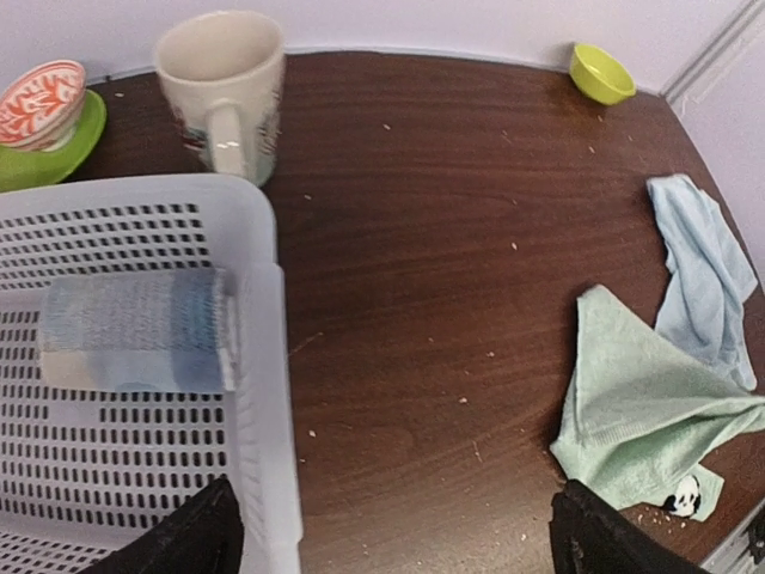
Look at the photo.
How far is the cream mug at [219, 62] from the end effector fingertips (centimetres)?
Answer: 31.9 cm.
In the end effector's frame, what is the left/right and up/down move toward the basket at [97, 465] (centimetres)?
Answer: The sideways and vertical offset from the gripper's axis to the basket at [97, 465] is 22.1 cm to the left and 11.9 cm down.
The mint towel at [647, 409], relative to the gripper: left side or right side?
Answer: Confirmed: right.
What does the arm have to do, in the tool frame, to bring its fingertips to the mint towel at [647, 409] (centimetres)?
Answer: In gripper coordinates, the offset from the fingertips to the mint towel at [647, 409] is 21.7 cm to the right, 12.0 cm down and 16.5 cm forward.
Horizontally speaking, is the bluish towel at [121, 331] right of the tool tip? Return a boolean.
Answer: false
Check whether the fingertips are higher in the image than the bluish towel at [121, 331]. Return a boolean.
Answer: False.
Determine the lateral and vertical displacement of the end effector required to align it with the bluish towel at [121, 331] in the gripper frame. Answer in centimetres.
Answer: In the gripper frame, pointing the fingers straight at the bluish towel at [121, 331] calls for a shift of 17.3 cm to the left and 2.0 cm down.
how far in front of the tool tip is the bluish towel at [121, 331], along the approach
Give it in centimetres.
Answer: 12.2 cm more.
